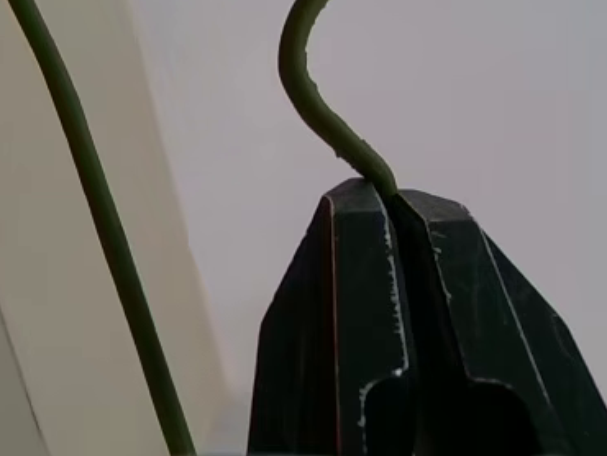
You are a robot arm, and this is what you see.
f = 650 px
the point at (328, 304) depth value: 6.6 cm.
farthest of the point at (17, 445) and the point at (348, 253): The point at (17, 445).
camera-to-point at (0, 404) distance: 36.6 cm.
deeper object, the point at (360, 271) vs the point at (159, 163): The point at (159, 163).
